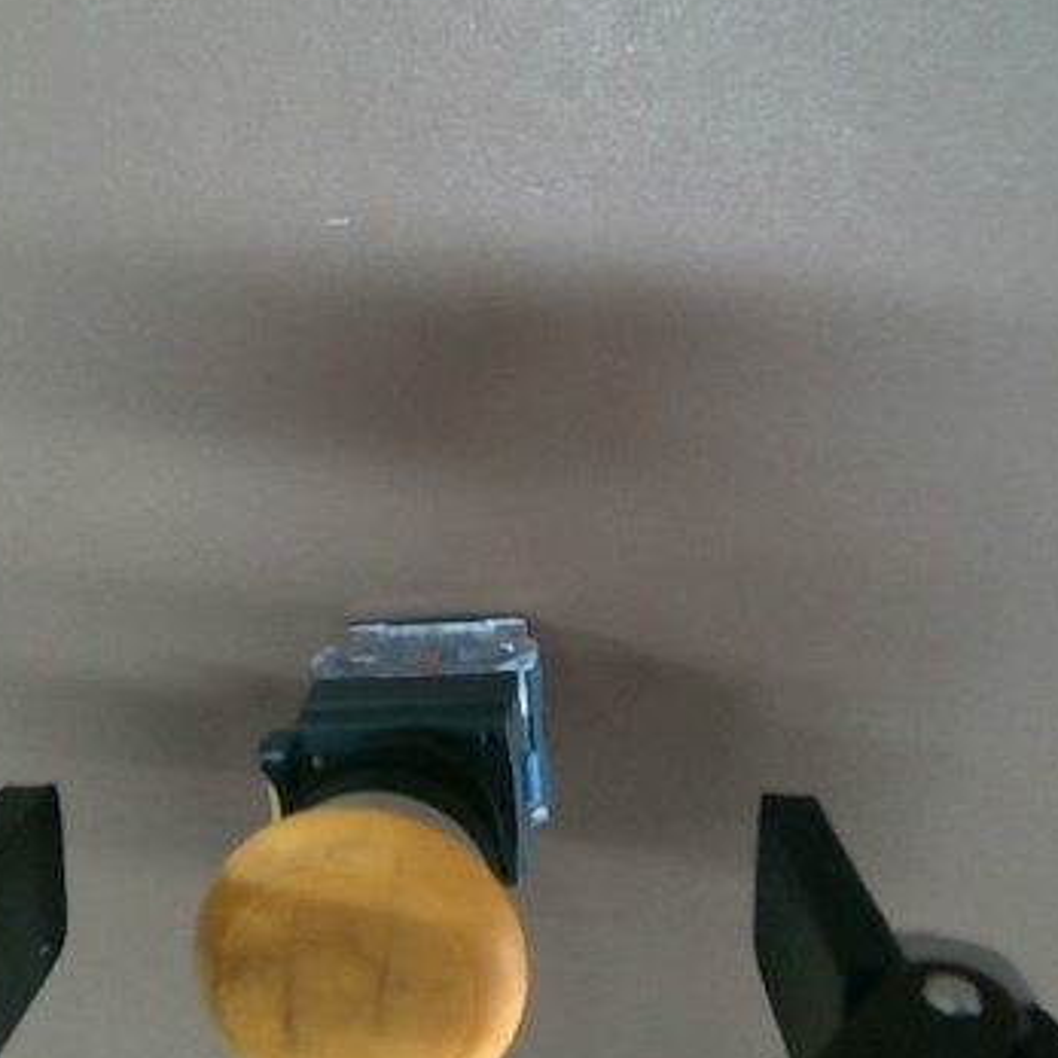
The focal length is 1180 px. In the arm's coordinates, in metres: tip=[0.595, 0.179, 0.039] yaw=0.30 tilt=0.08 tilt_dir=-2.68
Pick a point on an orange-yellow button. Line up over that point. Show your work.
Orange-yellow button: at (361, 971)
Going straight down, the gripper lands at: (420, 824)
Gap right in the image ≈ -0.002 m
Gap up in the image ≈ 0.001 m
Image right, in the arm's axes = (cos(yaw), sin(yaw)) = (cos(0.30), sin(0.30)) = (0.955, 0.296)
Image up, in the arm's axes = (-sin(yaw), cos(yaw)) = (-0.296, 0.955)
Move = gap right × image right + gap up × image up = -0.002 × (0.955, 0.296) + 0.001 × (-0.296, 0.955) = (-0.002, 0.000) m
New position = tip + move = (0.595, 0.179) + (-0.002, 0.000) = (0.593, 0.179) m
Length of the move = √((-0.002)² + 0.000²) = 0.002 m
Already lined up (within 0.02 m)? 0.002 < 0.02, so yes
